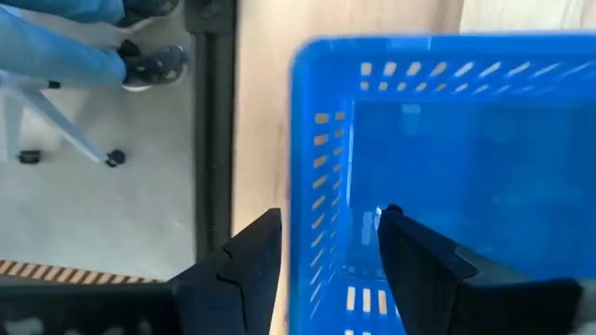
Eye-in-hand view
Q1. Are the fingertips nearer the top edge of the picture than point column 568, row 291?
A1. Yes.

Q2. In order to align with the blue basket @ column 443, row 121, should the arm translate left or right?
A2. Right.

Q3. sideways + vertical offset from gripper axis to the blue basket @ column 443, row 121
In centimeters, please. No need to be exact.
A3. Right by 5 cm, then up by 3 cm.

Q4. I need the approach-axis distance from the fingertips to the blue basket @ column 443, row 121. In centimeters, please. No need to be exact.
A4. 3 cm.

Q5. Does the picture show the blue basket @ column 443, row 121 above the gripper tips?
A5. Yes.

